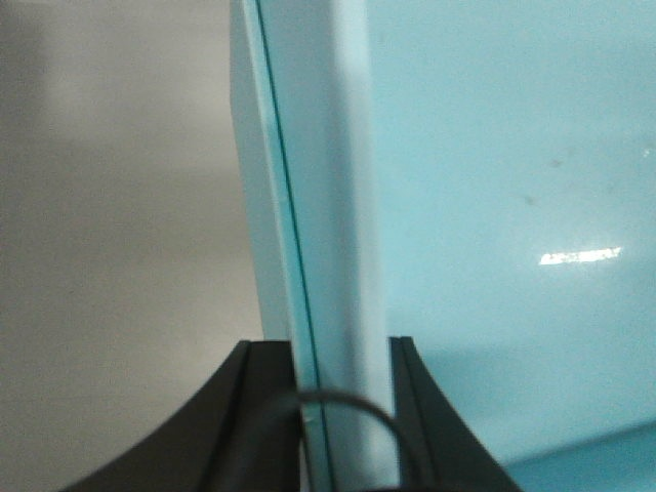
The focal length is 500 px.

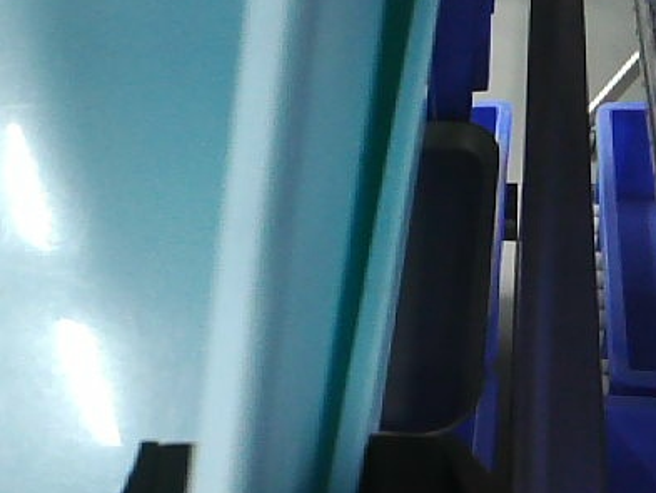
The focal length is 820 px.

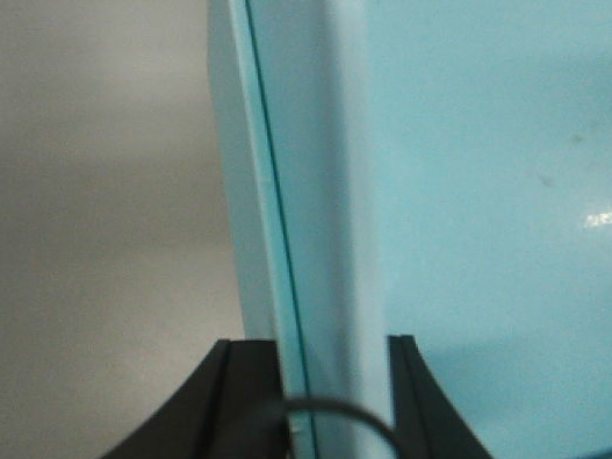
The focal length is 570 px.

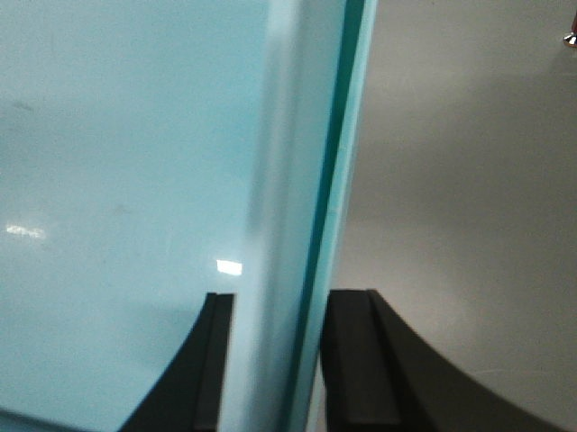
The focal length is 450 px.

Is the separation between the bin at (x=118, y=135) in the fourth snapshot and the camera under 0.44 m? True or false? True
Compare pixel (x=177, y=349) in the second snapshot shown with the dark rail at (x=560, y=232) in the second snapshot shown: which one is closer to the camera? Pixel (x=177, y=349) in the second snapshot shown
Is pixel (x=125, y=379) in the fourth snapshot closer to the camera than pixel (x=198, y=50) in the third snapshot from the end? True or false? False
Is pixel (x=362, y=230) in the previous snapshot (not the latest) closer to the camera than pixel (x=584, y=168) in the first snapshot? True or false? True
